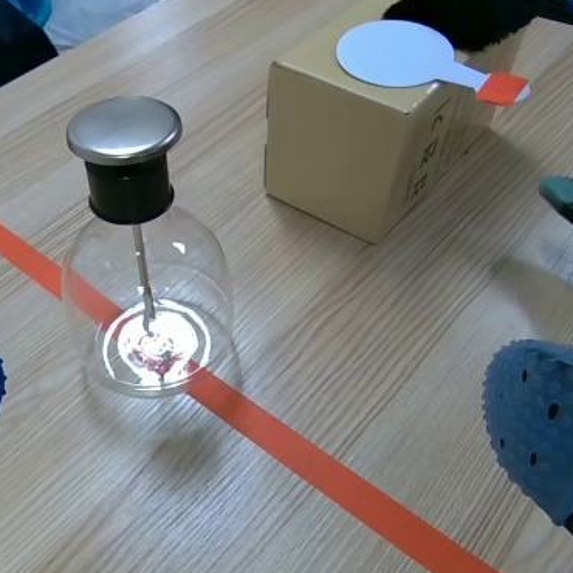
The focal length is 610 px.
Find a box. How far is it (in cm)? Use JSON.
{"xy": [358, 150], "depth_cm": 37.8}
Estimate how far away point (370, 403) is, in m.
0.342
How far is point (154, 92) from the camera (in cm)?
55.6
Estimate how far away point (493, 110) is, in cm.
47.0
